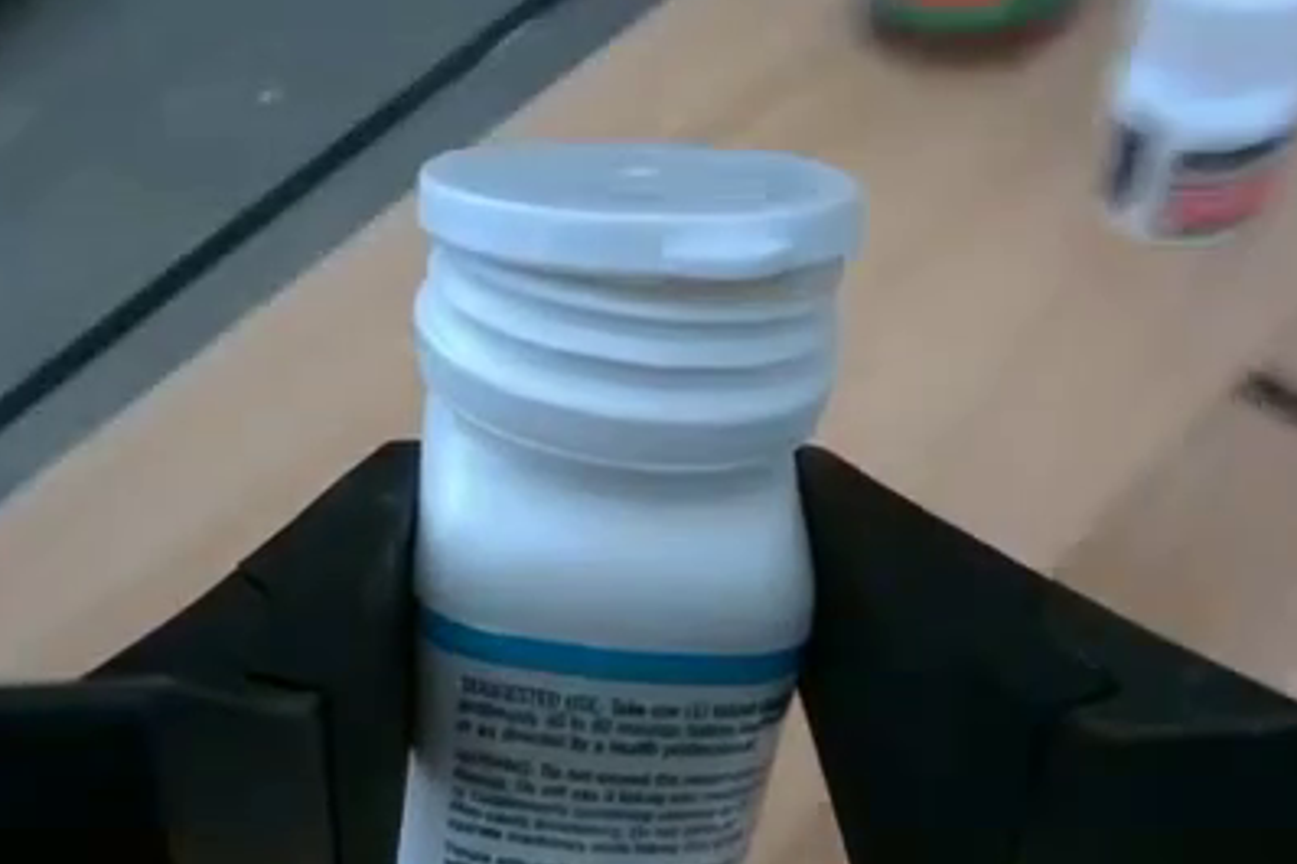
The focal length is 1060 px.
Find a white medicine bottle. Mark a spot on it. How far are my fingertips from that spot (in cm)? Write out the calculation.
Where the fingertips would meet: at (612, 516), depth ≈ 11.0 cm
White medicine bottle: at (617, 487), depth ≈ 8.5 cm
Forward = object depth - fingertip depth = 8.5 - 11.0 = -2.5 cm
Right of the fingertips ≈ -0.2 cm
Down from the fingertips ≈ -0.7 cm
Distance = √(forward² + right² + down²) = √((-2.5)² + (-0.2)² + (-0.7)²) = 2.6 cm
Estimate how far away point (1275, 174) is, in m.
0.239
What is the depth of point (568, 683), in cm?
8.6
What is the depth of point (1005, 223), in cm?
25.5
